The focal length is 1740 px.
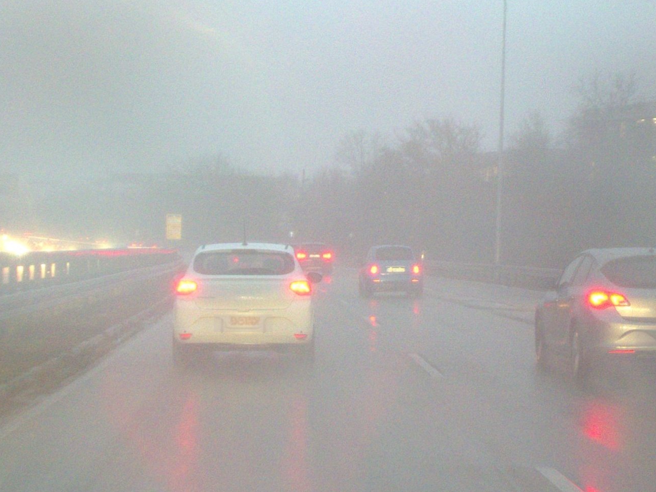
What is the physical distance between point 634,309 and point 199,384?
16.5ft

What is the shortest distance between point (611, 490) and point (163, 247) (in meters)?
5.73

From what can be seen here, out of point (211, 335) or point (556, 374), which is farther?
point (211, 335)

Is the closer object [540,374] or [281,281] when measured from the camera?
[540,374]

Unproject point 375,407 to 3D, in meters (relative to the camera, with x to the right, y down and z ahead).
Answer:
(0.53, 1.81, 19.55)

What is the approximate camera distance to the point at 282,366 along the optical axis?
19.7 m

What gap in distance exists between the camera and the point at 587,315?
59.1 feet

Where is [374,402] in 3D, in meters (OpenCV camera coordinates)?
(0.53, 1.75, 19.55)

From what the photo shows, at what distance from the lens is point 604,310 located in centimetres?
1779

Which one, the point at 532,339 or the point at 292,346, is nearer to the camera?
the point at 532,339

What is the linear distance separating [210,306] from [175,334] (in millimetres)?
505

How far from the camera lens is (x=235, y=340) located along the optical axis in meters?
19.7

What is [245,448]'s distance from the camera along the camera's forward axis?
19657 millimetres

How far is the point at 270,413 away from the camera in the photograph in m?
19.7

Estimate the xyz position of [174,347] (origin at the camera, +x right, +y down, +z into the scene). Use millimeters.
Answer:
(-1739, 1135, 19709)

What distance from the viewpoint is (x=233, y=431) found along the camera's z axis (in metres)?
19.6

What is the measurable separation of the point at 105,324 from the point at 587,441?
220 inches

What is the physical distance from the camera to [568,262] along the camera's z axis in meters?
17.8

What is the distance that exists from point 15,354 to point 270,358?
395cm

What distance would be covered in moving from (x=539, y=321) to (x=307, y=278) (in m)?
3.13

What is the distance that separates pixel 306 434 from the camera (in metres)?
19.7
